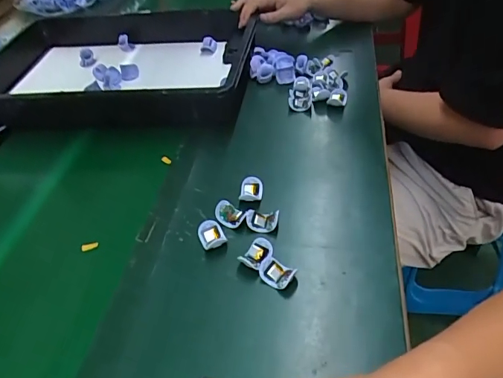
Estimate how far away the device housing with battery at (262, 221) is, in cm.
55.9
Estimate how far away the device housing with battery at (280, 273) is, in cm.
50.0
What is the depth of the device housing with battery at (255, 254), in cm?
52.3
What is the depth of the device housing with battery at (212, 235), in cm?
55.0
